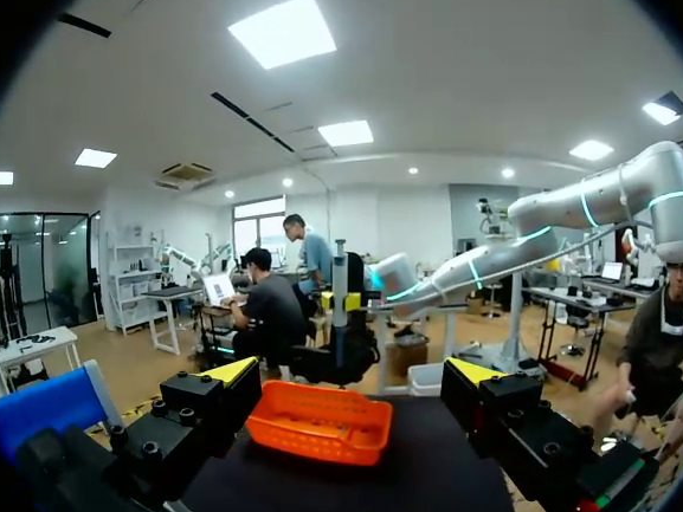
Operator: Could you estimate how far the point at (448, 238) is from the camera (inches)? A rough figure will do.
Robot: Estimated at 195 in.
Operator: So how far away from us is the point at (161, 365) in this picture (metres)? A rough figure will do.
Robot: 2.07 m or so.
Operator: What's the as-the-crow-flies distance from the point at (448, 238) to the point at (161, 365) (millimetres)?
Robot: I'd say 5382 mm.
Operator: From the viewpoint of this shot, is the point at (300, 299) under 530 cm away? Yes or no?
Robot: Yes
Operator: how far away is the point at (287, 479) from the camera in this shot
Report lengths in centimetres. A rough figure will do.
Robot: That's 30 cm.
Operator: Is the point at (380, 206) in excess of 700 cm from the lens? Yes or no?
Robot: No
